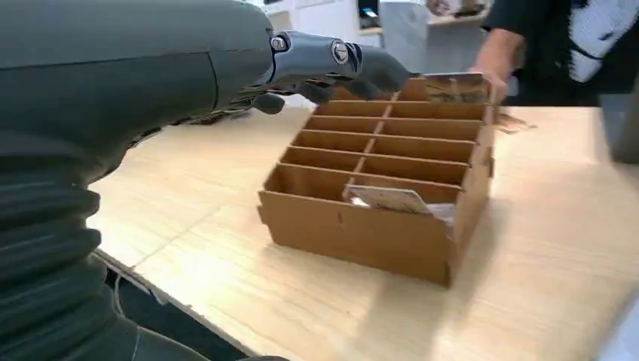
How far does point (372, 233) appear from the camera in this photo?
299 millimetres

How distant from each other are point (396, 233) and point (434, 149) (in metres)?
0.108

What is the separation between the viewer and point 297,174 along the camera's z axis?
0.365 meters

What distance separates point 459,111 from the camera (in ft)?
1.145

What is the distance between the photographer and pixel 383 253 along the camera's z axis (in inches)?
12.14

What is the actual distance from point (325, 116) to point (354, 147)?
0.057 metres

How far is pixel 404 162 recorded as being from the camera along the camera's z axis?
0.332m

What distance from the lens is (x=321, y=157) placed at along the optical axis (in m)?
0.375

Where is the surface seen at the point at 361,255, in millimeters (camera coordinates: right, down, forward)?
(42, 72, 324)

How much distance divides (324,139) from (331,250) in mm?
131

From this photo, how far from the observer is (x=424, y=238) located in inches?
10.78

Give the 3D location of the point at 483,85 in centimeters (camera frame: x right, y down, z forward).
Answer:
(15.9, -9.4, 31.5)

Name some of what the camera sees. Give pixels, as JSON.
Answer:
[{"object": "card", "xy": [387, 200]}]

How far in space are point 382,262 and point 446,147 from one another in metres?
0.133

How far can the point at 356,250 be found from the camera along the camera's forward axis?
1.062 ft
